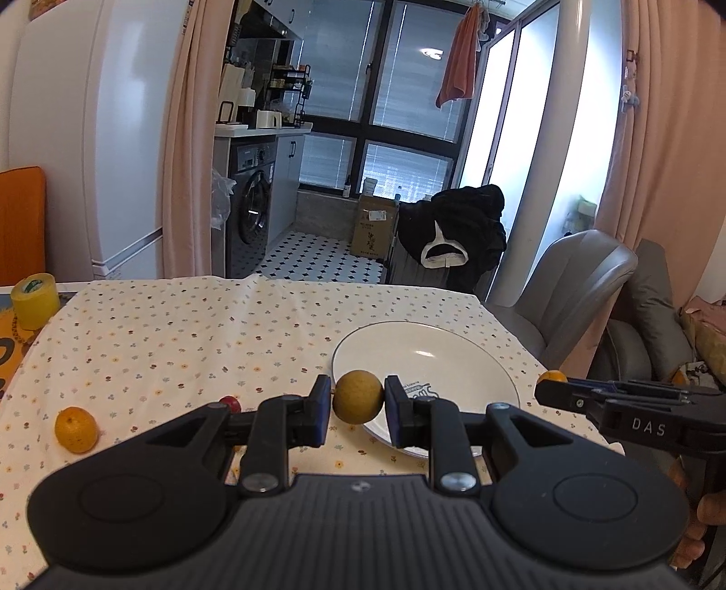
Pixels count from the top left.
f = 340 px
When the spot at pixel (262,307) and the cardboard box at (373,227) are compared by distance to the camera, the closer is the spot at pixel (262,307).
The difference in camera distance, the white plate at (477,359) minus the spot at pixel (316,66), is -193.7 cm.
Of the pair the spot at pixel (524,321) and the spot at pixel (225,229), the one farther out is the spot at pixel (225,229).
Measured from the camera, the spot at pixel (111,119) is 61.9 cm away.
